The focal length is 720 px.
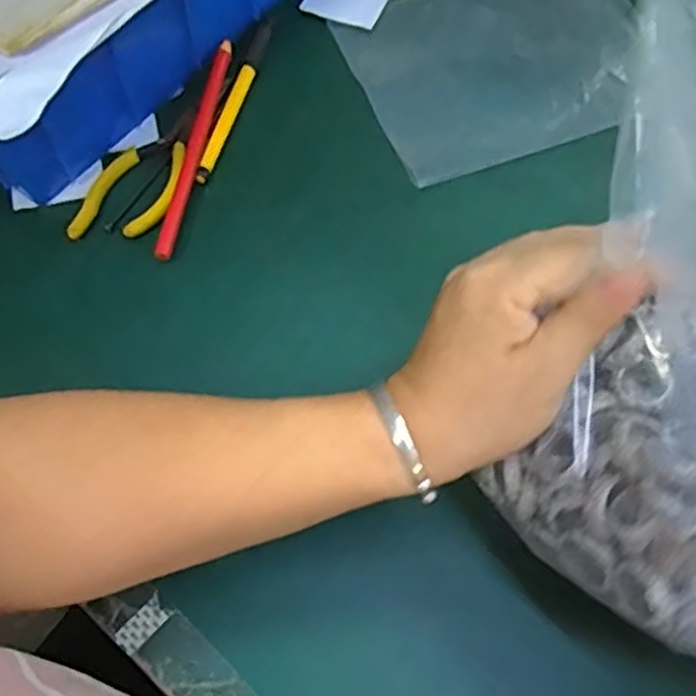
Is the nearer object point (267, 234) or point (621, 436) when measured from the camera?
point (621, 436)

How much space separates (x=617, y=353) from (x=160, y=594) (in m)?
0.24

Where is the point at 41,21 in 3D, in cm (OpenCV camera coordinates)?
(-14.6, -15.5, 35.5)

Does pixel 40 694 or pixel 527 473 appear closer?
pixel 40 694

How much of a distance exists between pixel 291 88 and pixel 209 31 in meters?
0.06

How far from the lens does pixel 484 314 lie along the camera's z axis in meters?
0.26

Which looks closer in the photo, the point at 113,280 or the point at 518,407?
the point at 518,407

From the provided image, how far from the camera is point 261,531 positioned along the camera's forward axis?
0.28 meters

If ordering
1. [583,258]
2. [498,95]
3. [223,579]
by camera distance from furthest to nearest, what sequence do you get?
[498,95], [223,579], [583,258]

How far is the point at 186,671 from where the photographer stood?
326 mm

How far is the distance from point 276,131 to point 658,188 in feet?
0.91

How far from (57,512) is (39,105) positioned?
0.642 ft

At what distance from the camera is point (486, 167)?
454 mm

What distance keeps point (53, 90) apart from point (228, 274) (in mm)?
127

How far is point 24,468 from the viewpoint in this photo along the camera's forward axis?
0.25 meters

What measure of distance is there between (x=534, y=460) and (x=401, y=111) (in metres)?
0.26

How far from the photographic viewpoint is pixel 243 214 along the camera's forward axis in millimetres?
435

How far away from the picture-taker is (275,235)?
43.1cm

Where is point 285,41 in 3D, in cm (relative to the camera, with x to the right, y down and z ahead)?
(-4.2, -20.1, 48.9)

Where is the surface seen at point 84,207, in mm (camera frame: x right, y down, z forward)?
(-154, -82, 427)

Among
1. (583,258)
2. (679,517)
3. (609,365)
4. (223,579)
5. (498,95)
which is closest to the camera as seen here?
(679,517)

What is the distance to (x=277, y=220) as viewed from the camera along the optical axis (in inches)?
17.14

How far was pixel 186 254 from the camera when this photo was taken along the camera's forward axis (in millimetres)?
419
